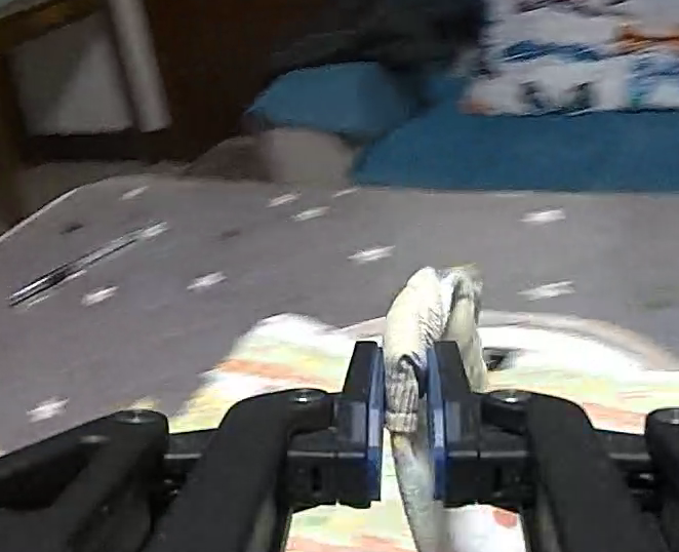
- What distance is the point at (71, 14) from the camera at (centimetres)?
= 257.1
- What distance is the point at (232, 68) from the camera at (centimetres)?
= 267.9
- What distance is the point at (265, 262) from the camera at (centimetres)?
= 61.3
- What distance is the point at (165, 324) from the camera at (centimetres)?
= 55.9
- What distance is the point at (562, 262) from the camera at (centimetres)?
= 52.4
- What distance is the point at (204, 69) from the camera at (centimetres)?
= 272.8
